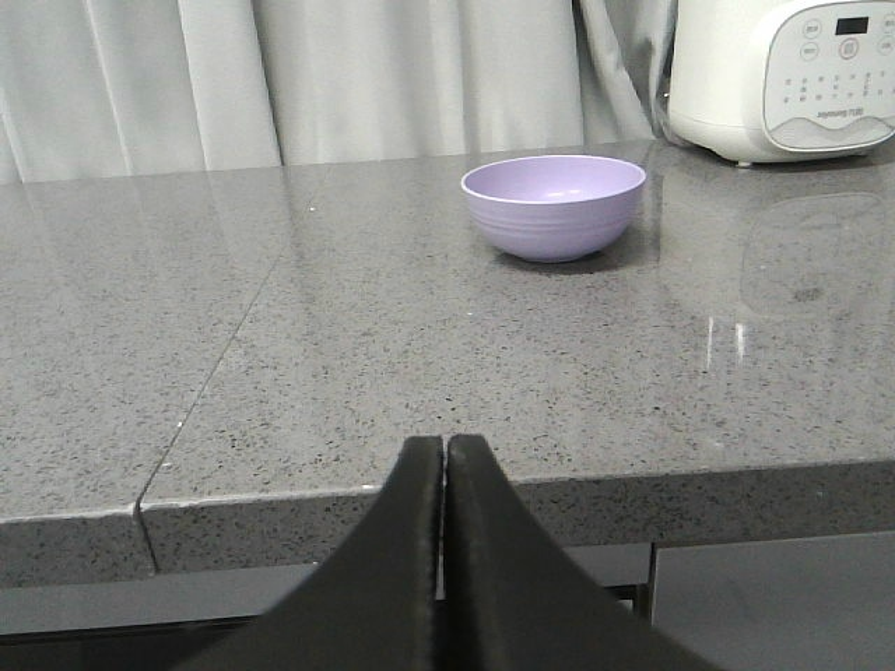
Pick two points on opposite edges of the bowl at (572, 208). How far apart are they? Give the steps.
Actual size ≈ 11.6 cm
Edges: (469, 208), (635, 208)
Apparent size = 635 − 469 = 166 px
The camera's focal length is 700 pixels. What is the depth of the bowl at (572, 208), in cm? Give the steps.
Distance from the camera = focal length × actual size / apparent size = 700 × 11.6 / 166 = 48.9 cm
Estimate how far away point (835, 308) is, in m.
0.425
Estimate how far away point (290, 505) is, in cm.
30.1
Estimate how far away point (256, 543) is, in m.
0.308
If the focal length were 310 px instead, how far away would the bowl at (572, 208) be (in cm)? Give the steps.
Distance from the camera = focal length × actual size / apparent size = 310 × 11.6 / 166 = 21.7 cm
